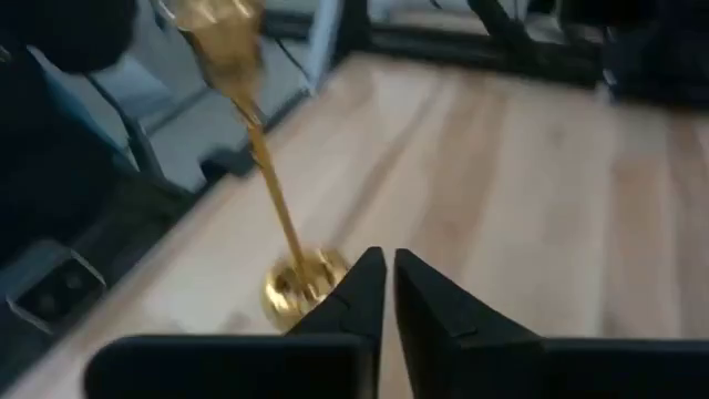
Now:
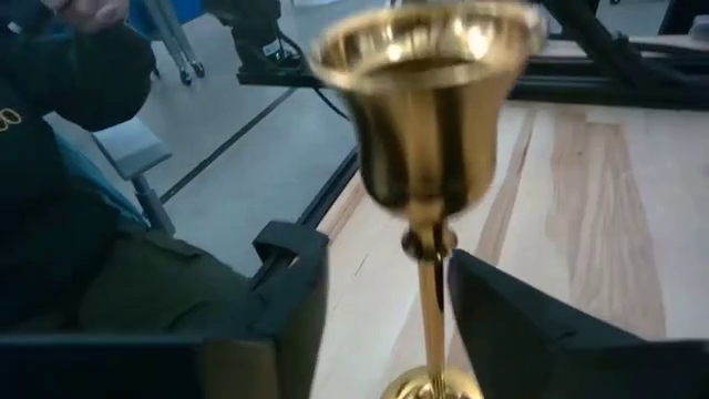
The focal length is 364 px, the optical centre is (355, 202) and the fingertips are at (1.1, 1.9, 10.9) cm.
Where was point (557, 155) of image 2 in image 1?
[452, 113]
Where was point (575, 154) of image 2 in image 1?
[466, 114]
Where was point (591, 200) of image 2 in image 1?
[464, 147]
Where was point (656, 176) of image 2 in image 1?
[518, 136]
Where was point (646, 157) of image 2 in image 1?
[516, 120]
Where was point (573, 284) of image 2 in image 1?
[428, 201]
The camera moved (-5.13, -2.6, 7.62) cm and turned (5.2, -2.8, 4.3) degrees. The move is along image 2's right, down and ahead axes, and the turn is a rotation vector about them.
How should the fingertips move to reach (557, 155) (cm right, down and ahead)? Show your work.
Match in image 1: (452, 113)
Lens distortion: small
Without the rotation = (452, 113) rotated by (-5.2, 2.8, -4.3) degrees = (464, 139)
Parallax in x = 464 − 557 = -93 px
Pixels from centre = 464 − 355 = 109 px
Depth = (focal length × move right − pixels from centre × move ahead) ÷ parallax = (364 × (-5.13) − 109 × 7.62) ÷ (-93) = (-1867.32 − 830.58) ÷ (-93) = -2697.9 ÷ (-93) = 29.0 cm
Right of the camera ≈ 16.3 cm
Down from the camera ≈ -3.8 cm
Offset = (right, down, depth) − fingertips = (16.3, -3.8, 29.0) − (1.1, 1.9, 10.9) = (15.2, -5.7, 18.1) cm
Between the fingers? no
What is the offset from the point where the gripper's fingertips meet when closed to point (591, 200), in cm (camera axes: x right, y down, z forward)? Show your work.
Match in image 1: (464, 147)
Lens distortion: small
Without the rotation = (464, 147) rotated by (-5.2, 2.8, -4.3) degrees = (479, 171)
Parallax in x = 479 − 591 = -112 px
Pixels from centre = 479 − 355 = 124 px
Depth = (focal length × move right − pixels from centre × move ahead) ÷ parallax = (364 × (-5.13) − 124 × 7.62) ÷ (-112) = (-1867.32 − 944.88) ÷ (-112) = -2812.2 ÷ (-112) = 25.1 cm
Right of the camera ≈ 16.4 cm
Down from the camera ≈ -0.2 cm
Offset = (right, down, depth) − fingertips = (16.4, -0.2, 25.1) − (1.1, 1.9, 10.9) = (15.3, -2.1, 14.2) cm
Between the fingers? no
